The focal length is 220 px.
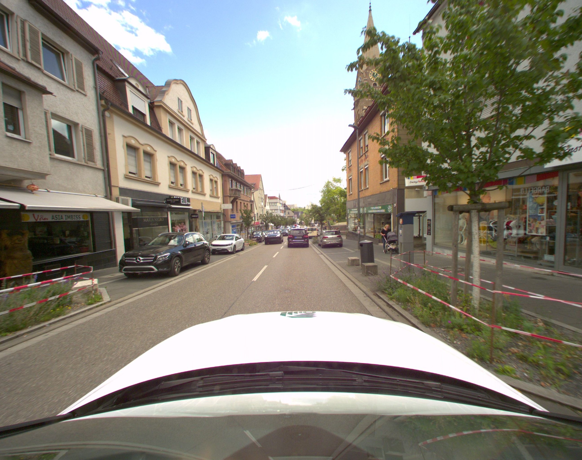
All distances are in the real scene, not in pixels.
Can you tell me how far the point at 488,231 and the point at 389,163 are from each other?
20.6 feet

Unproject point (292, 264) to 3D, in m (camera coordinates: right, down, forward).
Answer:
(-0.12, 1.61, 9.96)

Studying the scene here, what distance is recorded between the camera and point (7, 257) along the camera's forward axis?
6.52 metres

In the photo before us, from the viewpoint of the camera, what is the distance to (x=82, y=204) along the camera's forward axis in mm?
7906

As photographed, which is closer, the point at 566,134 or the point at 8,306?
the point at 566,134

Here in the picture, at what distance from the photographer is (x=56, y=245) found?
902cm

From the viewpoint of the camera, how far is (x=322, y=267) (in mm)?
9067

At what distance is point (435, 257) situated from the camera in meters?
9.47

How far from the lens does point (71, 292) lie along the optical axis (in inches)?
188

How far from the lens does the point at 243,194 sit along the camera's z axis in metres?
38.2

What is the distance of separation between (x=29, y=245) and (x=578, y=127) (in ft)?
42.0

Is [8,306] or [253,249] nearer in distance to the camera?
[8,306]

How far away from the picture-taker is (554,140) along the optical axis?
8.49 ft

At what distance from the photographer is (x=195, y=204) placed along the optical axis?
65.2 feet

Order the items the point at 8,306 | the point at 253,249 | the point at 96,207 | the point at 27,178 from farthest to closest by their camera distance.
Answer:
the point at 253,249
the point at 96,207
the point at 27,178
the point at 8,306

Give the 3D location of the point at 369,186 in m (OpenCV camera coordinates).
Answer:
(6.46, -3.57, 18.90)

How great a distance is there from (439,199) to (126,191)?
15.9 metres

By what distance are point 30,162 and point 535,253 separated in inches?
637

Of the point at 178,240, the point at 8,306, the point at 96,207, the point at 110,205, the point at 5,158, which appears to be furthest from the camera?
the point at 178,240

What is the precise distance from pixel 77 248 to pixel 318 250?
1374 centimetres

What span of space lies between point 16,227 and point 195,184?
14075 mm

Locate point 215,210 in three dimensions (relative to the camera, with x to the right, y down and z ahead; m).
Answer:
(-9.06, -2.04, 24.82)

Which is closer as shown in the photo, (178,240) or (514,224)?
(514,224)
